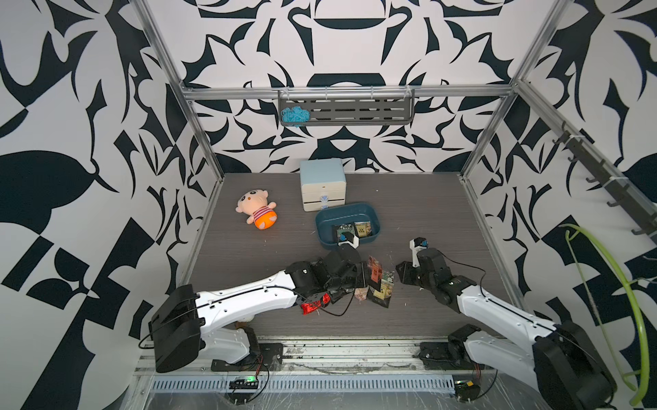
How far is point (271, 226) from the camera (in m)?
1.013
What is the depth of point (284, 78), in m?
0.917
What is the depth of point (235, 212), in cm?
102.7
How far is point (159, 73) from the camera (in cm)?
86.3
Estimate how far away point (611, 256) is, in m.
0.590
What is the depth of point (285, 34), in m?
0.807
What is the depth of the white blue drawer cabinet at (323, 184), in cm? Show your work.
True size: about 20.5 cm
Edges: (321, 159), (325, 210)
Size in the image = sqrt((325 - 321)^2 + (210 - 159)^2) = 51 px
Focal length: about 260 px
Depth = focal length * true size / size in the image = 260 * 20.5 / 51 = 104.5 cm
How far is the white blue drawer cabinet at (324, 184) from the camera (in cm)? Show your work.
True size: about 16.6 cm
Edges: (302, 186), (345, 183)
Size in the image = sqrt((345 - 302)^2 + (186 - 183)^2) = 43 px
Depth = focal length * true size / size in the image = 260 * 16.6 / 43 = 100.4 cm
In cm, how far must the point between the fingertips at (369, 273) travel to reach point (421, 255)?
15.6
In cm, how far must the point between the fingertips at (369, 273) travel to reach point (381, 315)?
18.7
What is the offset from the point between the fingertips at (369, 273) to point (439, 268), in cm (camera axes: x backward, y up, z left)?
7.7, 3.5, -16.8
